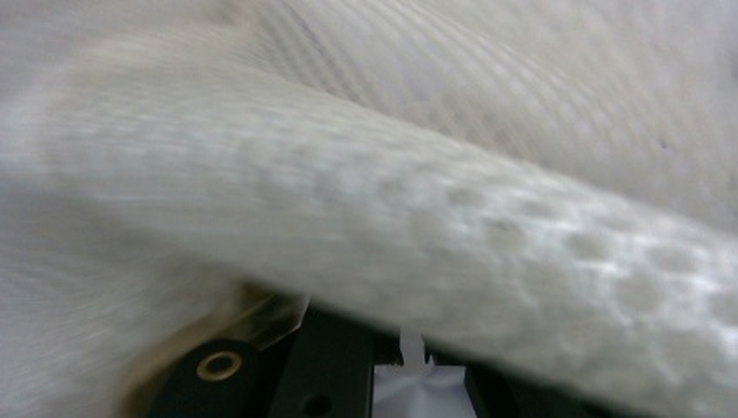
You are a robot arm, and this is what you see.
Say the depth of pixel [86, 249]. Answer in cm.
roughly 8.3 centimeters

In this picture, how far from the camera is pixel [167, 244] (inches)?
roughly 3.3 inches

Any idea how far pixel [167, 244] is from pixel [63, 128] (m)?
roughly 0.035 meters

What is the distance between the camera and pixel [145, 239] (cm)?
roughly 8.4 centimeters

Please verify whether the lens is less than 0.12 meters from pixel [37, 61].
yes

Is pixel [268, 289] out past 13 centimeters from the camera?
no

